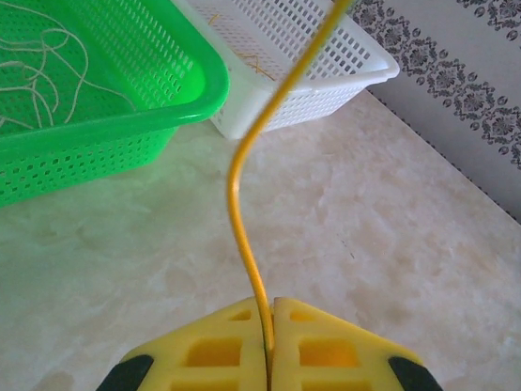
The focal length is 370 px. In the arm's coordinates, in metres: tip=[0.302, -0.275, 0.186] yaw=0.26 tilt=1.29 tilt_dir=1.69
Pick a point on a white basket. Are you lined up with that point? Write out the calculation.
White basket: at (338, 86)
Where the gripper would land, going straight down: below the image
Gap right in the image ≈ 0.096 m
Gap up in the image ≈ 0.270 m
Image right, in the arm's axes = (cos(yaw), sin(yaw)) = (cos(0.26), sin(0.26)) = (0.966, 0.257)
Image up, in the arm's axes = (-sin(yaw), cos(yaw)) = (-0.257, 0.966)
Move = gap right · image right + gap up · image up = 0.096 · (0.966, 0.257) + 0.270 · (-0.257, 0.966) = (0.023, 0.285) m
Target = tip + move = (0.302, -0.275) + (0.023, 0.285) = (0.325, 0.010) m
Length of the move = √(0.023² + 0.285²) = 0.286 m
Lined up (within 0.02 m)? 0.286 ≥ 0.02, so no
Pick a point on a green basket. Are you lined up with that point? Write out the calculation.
Green basket: at (114, 132)
Where the gripper would land, going straight down: below the image
Gap right in the image ≈ -0.065 m
Gap up in the image ≈ 0.128 m
Image right, in the arm's axes = (cos(yaw), sin(yaw)) = (cos(0.26), sin(0.26)) = (0.966, 0.257)
Image up, in the arm's axes = (-sin(yaw), cos(yaw)) = (-0.257, 0.966)
Move = gap right · image right + gap up · image up = -0.065 · (0.966, 0.257) + 0.128 · (-0.257, 0.966) = (-0.096, 0.107) m
Target = tip + move = (0.302, -0.275) + (-0.096, 0.107) = (0.206, -0.168) m
Length of the move = √((-0.096)² + 0.107²) = 0.144 m
Lined up (within 0.02 m)? 0.144 ≥ 0.02, so no
